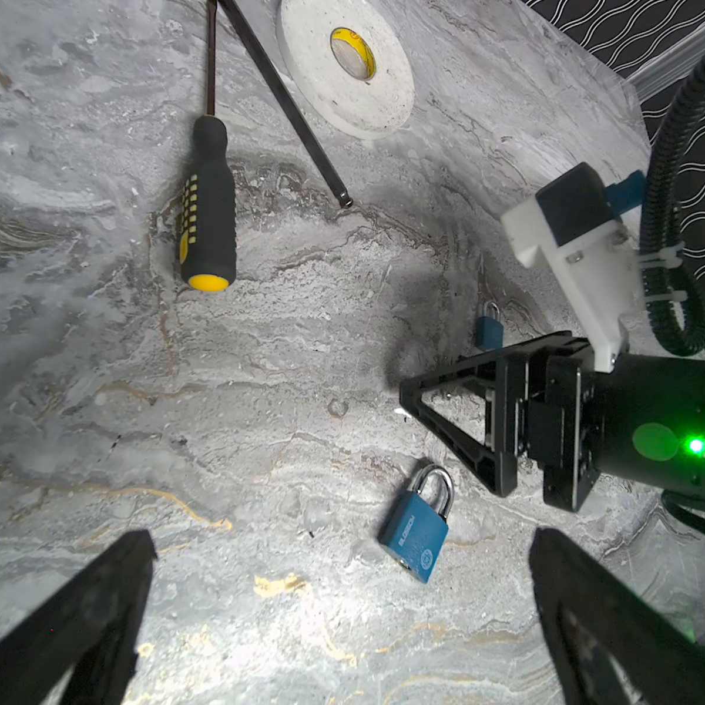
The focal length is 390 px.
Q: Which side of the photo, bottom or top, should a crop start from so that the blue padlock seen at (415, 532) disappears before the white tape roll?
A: bottom
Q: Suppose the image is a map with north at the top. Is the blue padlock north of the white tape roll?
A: no
